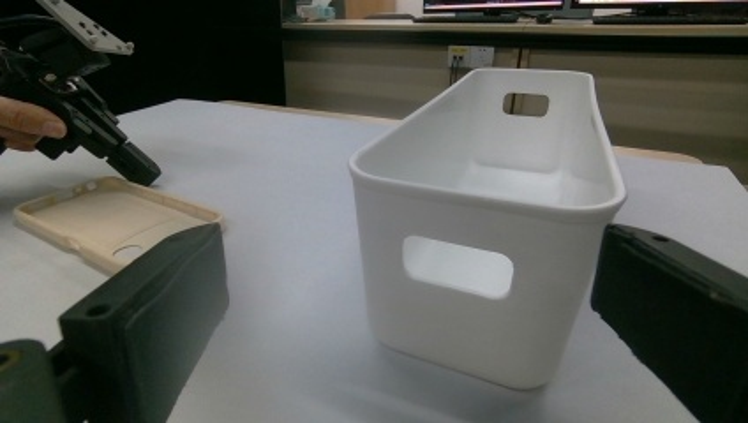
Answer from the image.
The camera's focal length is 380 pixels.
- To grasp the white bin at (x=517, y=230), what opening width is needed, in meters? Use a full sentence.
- The breadth of the white bin at (x=517, y=230) is about 0.089 meters.
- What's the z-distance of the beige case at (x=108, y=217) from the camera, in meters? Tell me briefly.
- The beige case at (x=108, y=217) sits 0.310 meters from the camera.
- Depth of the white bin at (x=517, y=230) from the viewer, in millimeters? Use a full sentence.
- The z-distance from the camera to the white bin at (x=517, y=230) is 123 millimeters.
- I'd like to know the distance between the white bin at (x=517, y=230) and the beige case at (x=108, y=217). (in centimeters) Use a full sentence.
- The vector from the white bin at (x=517, y=230) to the beige case at (x=108, y=217) has a length of 32.2 centimeters.
